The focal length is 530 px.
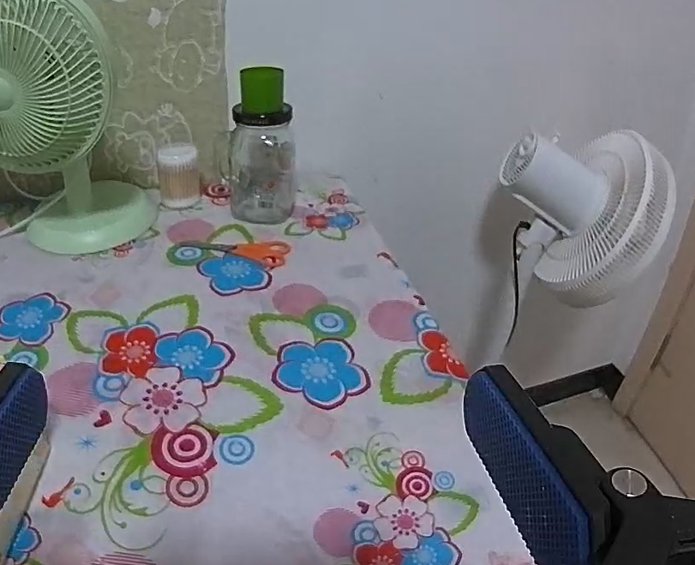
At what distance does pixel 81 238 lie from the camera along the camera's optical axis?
56.2cm

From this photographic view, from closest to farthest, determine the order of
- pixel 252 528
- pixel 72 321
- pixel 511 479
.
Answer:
pixel 511 479
pixel 252 528
pixel 72 321

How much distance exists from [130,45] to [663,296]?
129.6 cm

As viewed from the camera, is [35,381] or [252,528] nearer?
[35,381]

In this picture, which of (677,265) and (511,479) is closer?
(511,479)

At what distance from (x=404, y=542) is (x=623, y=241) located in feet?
1.75

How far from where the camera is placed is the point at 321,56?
2.268 feet

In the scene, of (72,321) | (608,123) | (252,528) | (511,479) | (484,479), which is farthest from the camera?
(608,123)

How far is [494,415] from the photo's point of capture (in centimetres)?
10.4

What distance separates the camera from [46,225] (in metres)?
0.57

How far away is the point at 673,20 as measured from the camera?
0.81 m

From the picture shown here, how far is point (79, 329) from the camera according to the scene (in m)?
0.45

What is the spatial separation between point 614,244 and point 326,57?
0.48m

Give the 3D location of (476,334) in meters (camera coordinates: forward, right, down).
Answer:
(1.103, 0.277, 0.114)

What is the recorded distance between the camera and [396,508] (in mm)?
338

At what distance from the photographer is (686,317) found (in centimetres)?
111.9

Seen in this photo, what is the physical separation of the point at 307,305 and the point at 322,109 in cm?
34.9

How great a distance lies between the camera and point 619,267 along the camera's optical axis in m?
0.67

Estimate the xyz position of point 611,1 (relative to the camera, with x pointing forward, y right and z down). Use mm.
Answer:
(762, 497, -472)

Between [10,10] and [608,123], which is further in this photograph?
[608,123]

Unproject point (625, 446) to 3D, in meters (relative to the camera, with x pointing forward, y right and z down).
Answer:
(1.268, 0.778, 0.461)

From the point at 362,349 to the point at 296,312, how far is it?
0.259 ft

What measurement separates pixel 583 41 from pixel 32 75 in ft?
2.78
